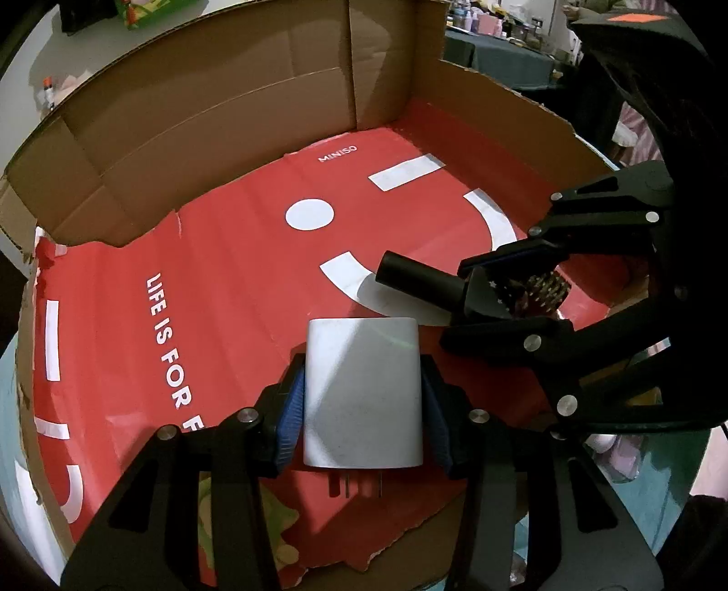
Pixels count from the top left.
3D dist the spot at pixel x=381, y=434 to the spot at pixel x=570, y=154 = 19.7 centimetres
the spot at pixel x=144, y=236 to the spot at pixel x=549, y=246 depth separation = 6.9 centimetres
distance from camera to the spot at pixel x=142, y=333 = 13.4 centimetres
